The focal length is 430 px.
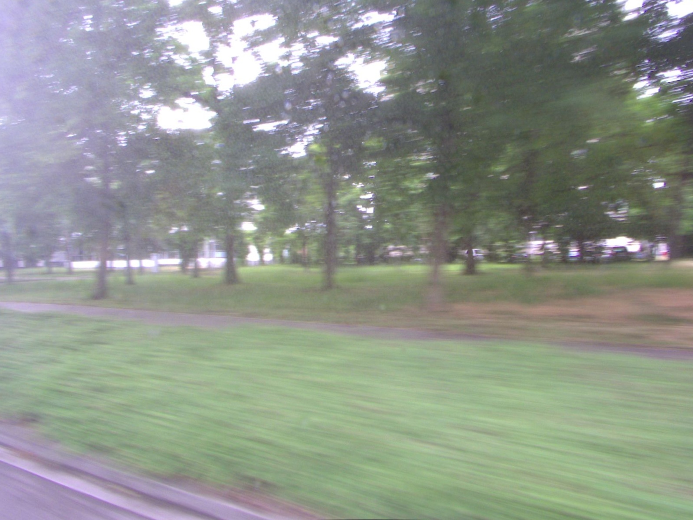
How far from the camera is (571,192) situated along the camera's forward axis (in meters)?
13.1

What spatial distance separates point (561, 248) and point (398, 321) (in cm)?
3215

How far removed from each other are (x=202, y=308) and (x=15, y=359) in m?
6.50

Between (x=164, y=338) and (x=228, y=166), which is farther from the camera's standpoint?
(x=228, y=166)

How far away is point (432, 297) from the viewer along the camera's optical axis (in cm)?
926

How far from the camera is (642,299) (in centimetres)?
904

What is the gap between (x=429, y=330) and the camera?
760 cm

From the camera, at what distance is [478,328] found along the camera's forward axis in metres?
7.60

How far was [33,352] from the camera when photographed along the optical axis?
5183 millimetres

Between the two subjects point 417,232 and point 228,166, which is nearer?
point 228,166

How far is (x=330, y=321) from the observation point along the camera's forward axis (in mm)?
8761

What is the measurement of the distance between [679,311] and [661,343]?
6.94ft

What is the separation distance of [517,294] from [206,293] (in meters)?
10.3

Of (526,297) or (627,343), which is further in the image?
(526,297)

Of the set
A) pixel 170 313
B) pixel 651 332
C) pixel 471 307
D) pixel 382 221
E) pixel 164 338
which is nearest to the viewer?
pixel 164 338

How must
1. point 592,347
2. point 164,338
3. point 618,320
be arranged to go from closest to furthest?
point 164,338 → point 592,347 → point 618,320

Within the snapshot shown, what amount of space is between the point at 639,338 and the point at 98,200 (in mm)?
16199

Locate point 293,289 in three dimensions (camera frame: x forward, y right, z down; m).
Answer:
(15.87, -1.92, 1.05)

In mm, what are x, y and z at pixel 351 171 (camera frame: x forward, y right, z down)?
(9954, 134, -1974)

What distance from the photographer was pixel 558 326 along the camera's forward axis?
23.7 feet

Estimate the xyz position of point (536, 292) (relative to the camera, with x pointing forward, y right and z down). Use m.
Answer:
(10.75, 4.92, 0.81)

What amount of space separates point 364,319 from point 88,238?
1554 cm

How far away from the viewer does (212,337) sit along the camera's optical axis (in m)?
5.65
